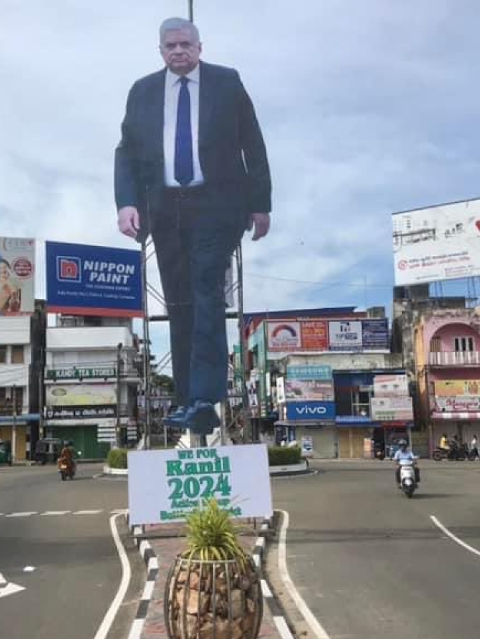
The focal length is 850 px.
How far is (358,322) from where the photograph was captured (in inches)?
2241

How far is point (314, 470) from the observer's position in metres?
37.7

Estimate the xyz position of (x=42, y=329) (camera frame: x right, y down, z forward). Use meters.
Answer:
(-14.66, 0.71, 61.96)

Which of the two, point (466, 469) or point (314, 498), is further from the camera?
point (466, 469)

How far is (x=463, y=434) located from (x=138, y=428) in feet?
70.6

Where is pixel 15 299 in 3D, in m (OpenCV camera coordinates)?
(-15.88, -1.43, 59.05)

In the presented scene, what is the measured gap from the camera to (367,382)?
179ft

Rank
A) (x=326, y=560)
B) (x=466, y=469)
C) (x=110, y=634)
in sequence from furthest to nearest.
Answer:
(x=466, y=469)
(x=326, y=560)
(x=110, y=634)

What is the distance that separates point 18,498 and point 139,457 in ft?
46.4

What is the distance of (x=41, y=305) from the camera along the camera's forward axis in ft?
208

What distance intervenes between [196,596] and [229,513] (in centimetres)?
89

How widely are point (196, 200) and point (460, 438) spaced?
1448 inches

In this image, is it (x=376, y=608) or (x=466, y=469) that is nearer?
(x=376, y=608)

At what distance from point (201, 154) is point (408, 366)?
131ft

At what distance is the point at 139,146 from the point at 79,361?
38.8 metres

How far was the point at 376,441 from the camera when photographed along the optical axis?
54467 mm

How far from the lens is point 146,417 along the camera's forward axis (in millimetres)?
24818

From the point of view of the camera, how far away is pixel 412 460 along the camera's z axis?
24.4 meters

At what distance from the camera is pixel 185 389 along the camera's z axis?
75.0ft

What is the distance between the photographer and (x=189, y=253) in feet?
72.3

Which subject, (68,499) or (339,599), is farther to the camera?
(68,499)

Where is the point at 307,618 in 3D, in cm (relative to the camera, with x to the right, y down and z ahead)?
(72, 321, 922)

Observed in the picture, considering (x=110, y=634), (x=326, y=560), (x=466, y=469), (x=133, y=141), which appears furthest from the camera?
(x=466, y=469)
